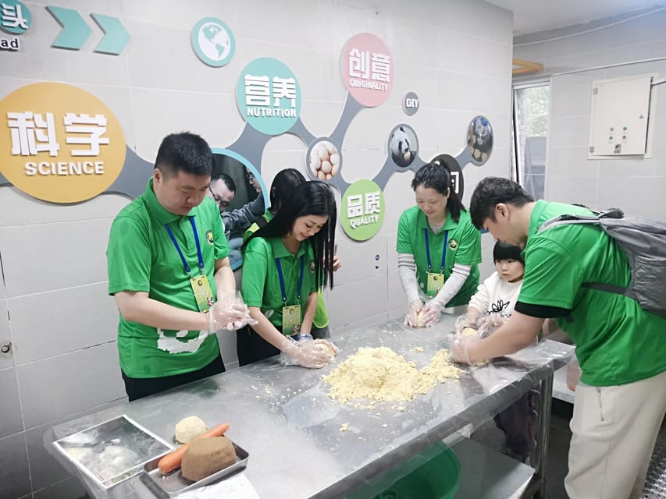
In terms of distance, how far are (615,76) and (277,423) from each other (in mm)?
4455

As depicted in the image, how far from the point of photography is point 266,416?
1.48 m

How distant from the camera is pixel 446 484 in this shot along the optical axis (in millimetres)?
1681

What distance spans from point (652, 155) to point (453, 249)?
9.35 ft

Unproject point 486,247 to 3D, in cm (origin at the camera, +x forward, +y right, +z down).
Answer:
(413, 133, -2)

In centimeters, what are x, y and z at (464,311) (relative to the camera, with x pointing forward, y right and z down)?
(270, 75, 35)

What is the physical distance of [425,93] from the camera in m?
3.46

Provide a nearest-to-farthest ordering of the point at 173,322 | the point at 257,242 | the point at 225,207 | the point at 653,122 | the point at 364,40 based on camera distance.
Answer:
the point at 173,322
the point at 257,242
the point at 225,207
the point at 364,40
the point at 653,122

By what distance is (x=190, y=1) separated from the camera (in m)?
2.27

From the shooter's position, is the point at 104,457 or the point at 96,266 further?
the point at 96,266

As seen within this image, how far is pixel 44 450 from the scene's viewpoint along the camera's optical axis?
6.83ft

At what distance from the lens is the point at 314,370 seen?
5.89 ft

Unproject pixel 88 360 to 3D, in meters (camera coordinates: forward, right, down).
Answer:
(2.17, -1.11, 0.50)

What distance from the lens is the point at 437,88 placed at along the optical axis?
11.6 ft

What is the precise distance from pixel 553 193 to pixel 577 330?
369cm

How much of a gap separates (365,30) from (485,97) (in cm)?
138

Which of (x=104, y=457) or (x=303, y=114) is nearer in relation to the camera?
(x=104, y=457)

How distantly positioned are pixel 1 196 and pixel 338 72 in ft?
6.30

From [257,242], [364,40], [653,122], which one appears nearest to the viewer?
[257,242]

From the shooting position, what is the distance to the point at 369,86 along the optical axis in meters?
3.10

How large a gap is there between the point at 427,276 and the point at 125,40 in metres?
1.85

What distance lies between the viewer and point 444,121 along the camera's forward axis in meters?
3.62
